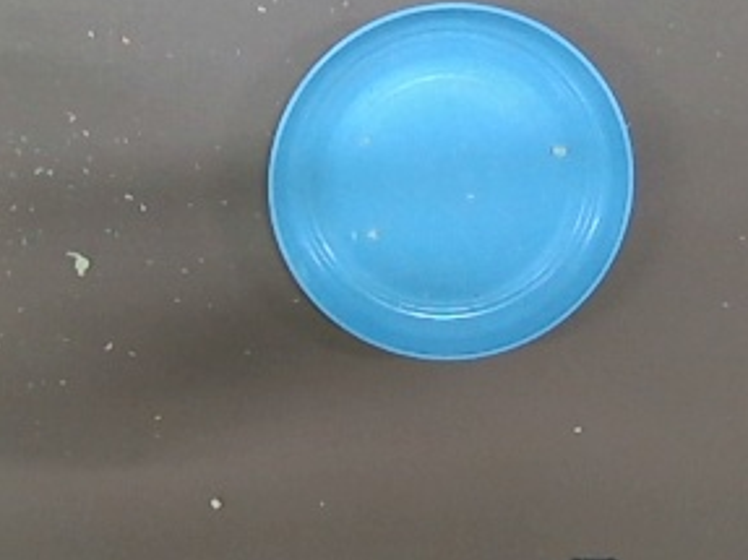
### Planning a pinch grasp on the blue plate: how wide is it? A rough figure will do.
0.20m

### How far is the blue plate from me, looking through this camera? A rough figure will do.
0.57m

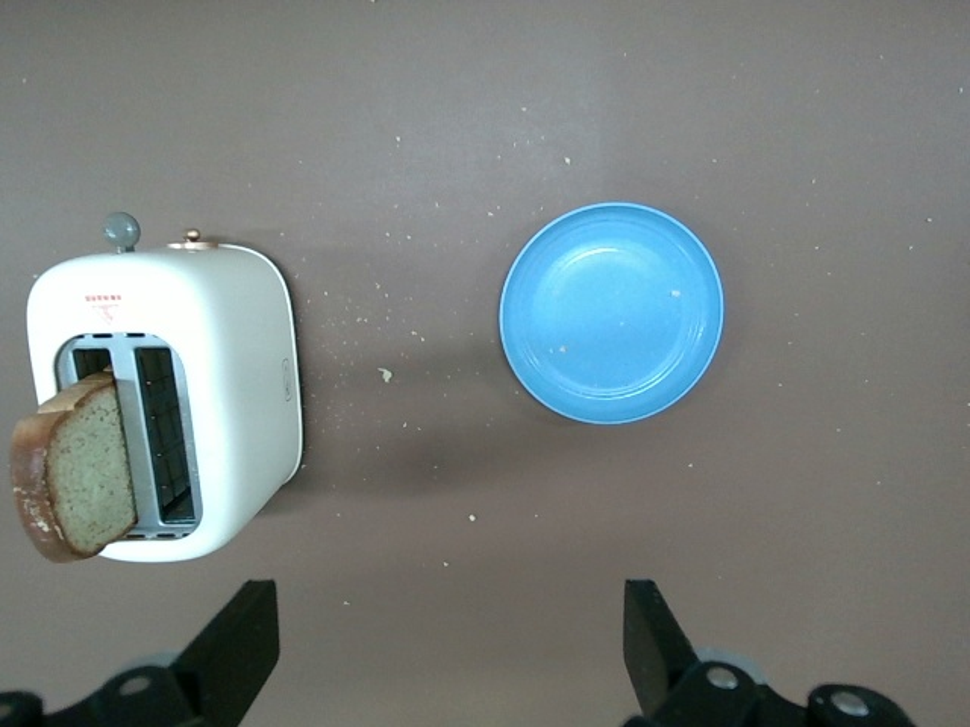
### Planning a pinch grasp on the bread slice: how wide is it? A rough figure will do.
0.08m

### How far is the blue plate from me, looking through this camera? A rough figure will do.
0.54m

